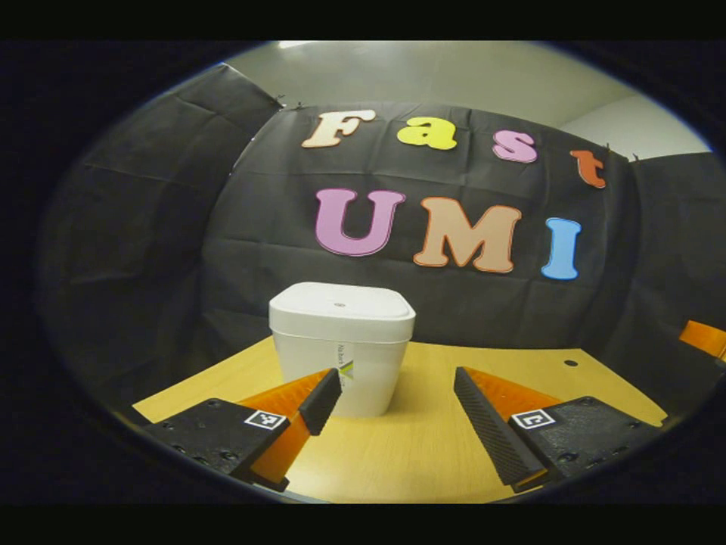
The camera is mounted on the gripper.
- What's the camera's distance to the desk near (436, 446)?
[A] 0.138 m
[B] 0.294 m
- [B]
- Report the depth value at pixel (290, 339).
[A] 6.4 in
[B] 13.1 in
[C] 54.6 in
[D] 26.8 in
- [B]
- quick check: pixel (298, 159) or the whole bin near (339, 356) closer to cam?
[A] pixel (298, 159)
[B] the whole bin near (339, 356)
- [B]
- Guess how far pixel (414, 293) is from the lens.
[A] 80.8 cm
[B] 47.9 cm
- [A]
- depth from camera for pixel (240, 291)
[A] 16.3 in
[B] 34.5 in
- [B]
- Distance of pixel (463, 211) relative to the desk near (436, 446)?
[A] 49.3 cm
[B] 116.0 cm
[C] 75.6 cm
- [C]
